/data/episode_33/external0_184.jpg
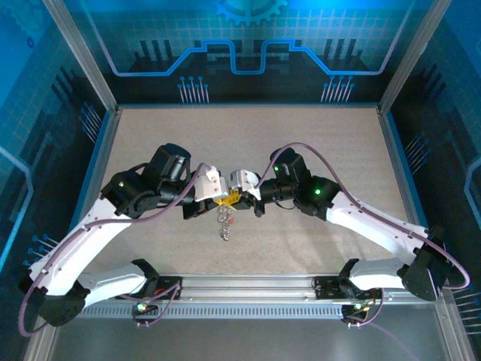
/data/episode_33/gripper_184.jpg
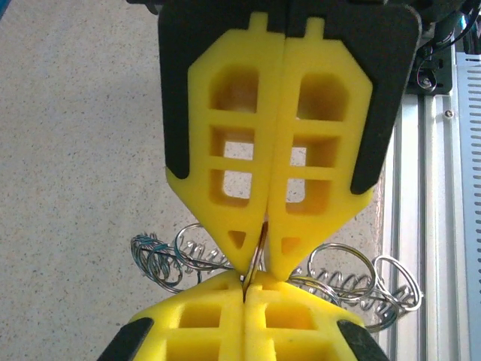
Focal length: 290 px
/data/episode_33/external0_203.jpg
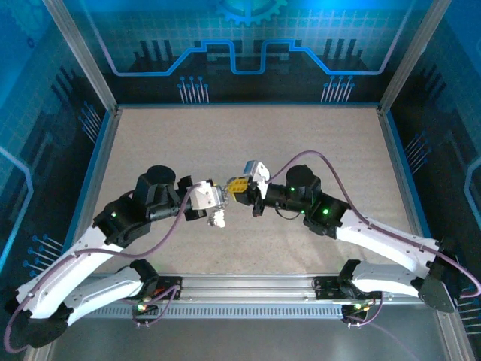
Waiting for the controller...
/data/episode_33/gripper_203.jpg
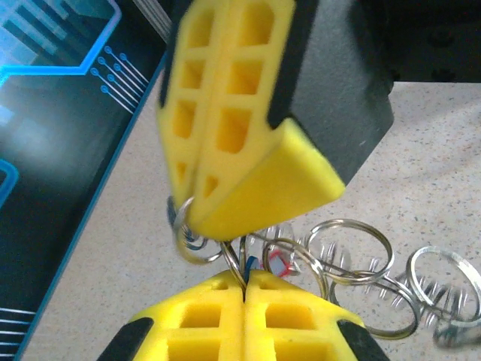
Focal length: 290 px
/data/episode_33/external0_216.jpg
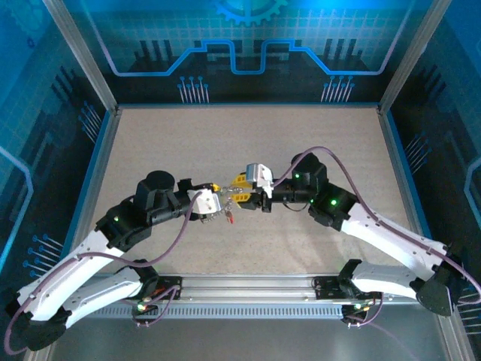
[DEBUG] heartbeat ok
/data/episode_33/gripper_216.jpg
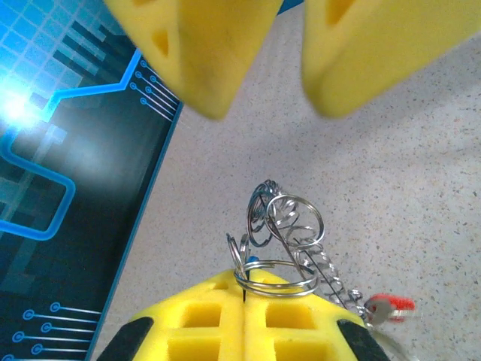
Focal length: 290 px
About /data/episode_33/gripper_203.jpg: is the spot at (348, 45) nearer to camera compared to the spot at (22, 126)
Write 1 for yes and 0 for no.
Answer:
1
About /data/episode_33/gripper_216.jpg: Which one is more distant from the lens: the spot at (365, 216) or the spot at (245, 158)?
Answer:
the spot at (245, 158)
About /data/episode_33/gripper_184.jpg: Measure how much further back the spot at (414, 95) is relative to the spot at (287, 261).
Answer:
about 31.8cm
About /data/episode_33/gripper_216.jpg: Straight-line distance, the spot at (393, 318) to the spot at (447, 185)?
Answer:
about 15.4cm
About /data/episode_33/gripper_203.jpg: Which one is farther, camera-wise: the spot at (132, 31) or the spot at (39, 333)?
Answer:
the spot at (132, 31)
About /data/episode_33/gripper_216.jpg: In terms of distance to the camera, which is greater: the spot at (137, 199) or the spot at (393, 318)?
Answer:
the spot at (137, 199)
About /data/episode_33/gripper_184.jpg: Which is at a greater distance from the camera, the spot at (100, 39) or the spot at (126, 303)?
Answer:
the spot at (100, 39)
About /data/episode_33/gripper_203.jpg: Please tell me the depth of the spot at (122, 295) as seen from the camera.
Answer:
about 48.3cm
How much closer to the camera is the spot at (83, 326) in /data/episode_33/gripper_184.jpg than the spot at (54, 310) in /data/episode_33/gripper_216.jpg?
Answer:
20.9cm
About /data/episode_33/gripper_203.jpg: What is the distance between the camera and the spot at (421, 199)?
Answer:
about 34.2cm
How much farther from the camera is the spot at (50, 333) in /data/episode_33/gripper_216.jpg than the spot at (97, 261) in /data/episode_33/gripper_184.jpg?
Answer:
17.6cm
